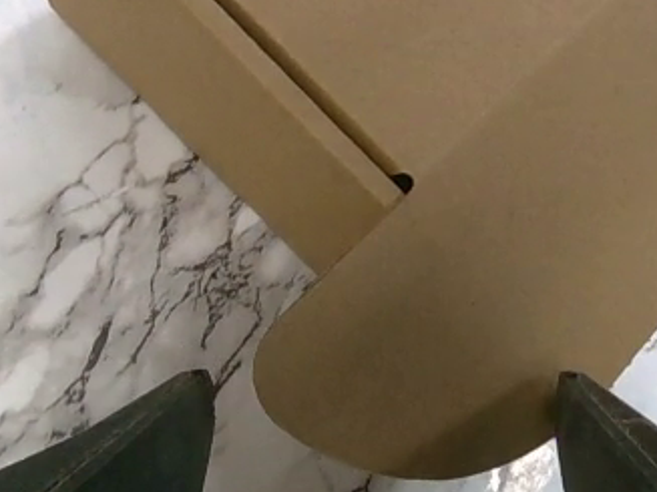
The approach-axis offset between the TCP and the brown cardboard paper box at x=497, y=7 is 57 mm.
The arm's lateral step to align the jaws with the brown cardboard paper box at x=497, y=7 is 22 mm to the right.
